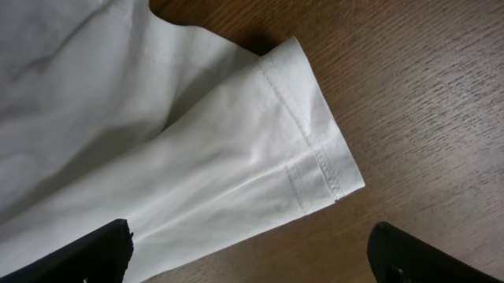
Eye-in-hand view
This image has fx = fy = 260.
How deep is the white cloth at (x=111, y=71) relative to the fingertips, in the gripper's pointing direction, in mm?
83
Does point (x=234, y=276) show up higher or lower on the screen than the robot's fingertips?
lower
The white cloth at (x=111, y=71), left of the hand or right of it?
left
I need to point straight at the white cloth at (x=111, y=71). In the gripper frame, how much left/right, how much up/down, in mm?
83 to the left, 45 up
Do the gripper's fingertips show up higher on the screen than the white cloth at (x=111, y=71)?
no
